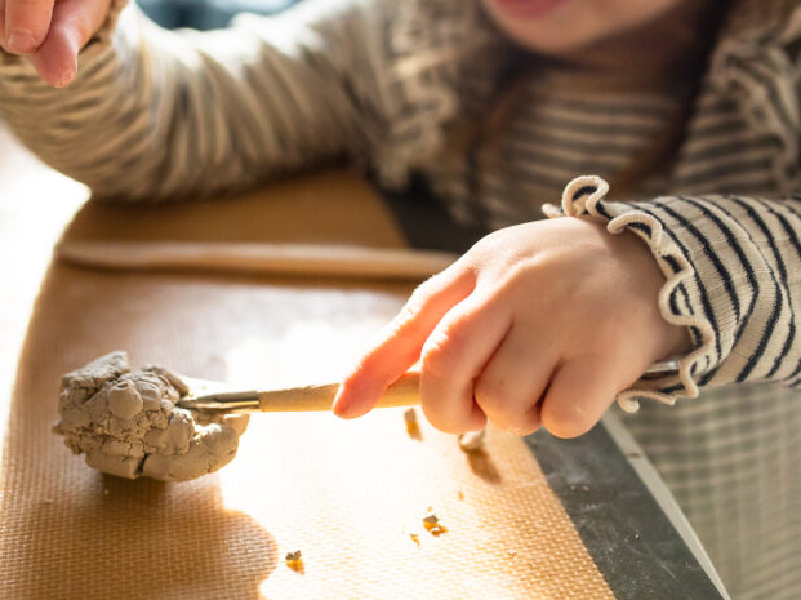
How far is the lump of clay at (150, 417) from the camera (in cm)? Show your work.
Edge pixels: (59, 386), (236, 455)
Physical size ≈ 7.2 cm
Apparent size = sqrt((236 - 59)^2 + (455 - 386)^2) = 190 px
Focal length ≈ 950 px
Distance = focal length * physical size / apparent size = 950 * 7.2 / 190 = 36.0 cm
